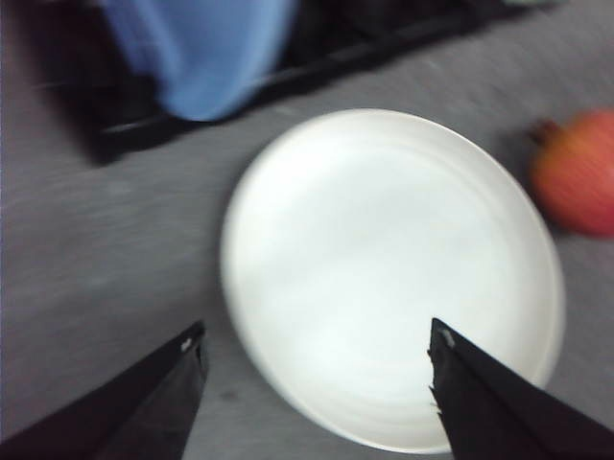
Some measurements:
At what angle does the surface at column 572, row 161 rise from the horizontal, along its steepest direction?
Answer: 67 degrees
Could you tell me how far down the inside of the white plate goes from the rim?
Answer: 0.021 meters
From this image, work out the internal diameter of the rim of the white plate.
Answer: 0.199 meters
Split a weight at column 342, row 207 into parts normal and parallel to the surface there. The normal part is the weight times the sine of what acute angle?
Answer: 87 degrees
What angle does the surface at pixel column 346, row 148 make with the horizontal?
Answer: 31 degrees
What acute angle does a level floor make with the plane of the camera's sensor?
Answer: 20 degrees
